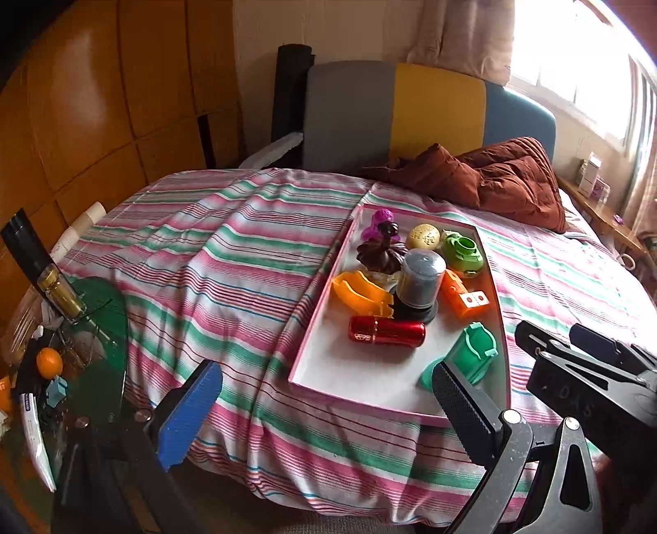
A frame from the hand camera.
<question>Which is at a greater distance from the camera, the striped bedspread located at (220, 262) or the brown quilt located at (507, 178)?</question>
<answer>The brown quilt is more distant.</answer>
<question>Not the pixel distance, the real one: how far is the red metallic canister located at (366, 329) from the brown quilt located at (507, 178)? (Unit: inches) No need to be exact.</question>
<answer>It comes to 21 inches.</answer>
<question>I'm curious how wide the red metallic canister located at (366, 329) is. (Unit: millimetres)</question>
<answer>23 millimetres or so.</answer>
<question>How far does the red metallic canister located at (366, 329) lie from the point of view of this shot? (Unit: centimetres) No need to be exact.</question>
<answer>Its depth is about 22 centimetres.</answer>
